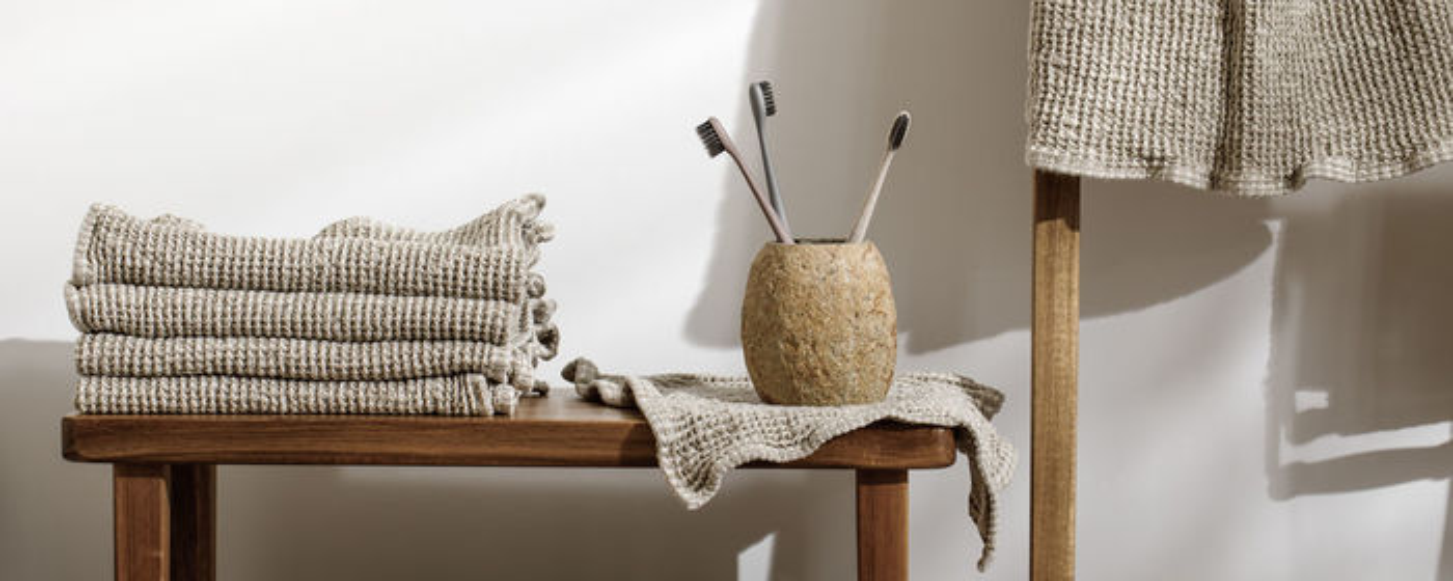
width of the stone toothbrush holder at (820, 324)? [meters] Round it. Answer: 0.11 meters
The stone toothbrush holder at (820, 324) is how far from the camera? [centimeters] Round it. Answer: 136 centimeters
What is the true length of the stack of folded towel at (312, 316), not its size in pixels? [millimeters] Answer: 319 millimeters
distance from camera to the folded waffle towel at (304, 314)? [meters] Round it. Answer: 1.34 meters
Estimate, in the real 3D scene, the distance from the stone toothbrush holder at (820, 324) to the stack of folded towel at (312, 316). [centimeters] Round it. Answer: 34 centimeters
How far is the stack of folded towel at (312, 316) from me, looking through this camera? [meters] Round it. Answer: 1.34 meters
